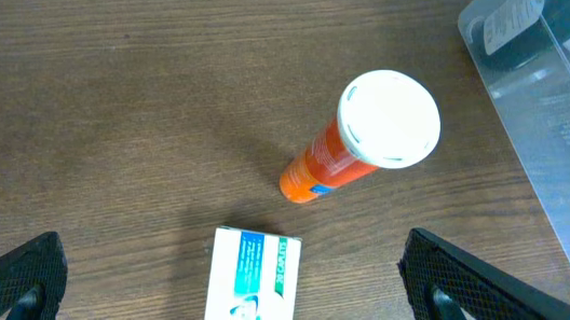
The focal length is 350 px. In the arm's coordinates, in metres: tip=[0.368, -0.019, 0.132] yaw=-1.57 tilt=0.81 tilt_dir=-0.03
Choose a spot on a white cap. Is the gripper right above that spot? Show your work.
White cap: at (366, 142)
Where the gripper would land: (228, 254)
Offset right in the picture ≈ 0.043 m
Offset up in the picture ≈ 0.034 m
Picture right, in the arm's axes = (cos(yaw), sin(yaw)) = (cos(-1.57), sin(-1.57)) = (0.001, -1.000)
Picture up, in the arm's axes = (-sin(yaw), cos(yaw)) = (1.000, 0.001)
Move = offset right × picture right + offset up × picture up = 0.043 × (0.001, -1.000) + 0.034 × (1.000, 0.001) = (0.034, -0.043) m
Target = tip + move = (0.368, -0.019) + (0.034, -0.043) = (0.402, -0.062) m
Length of the move = √(0.034² + (-0.043)²) = 0.055 m
Lined up (within 0.02 m)? 0.055 ≥ 0.02, so no
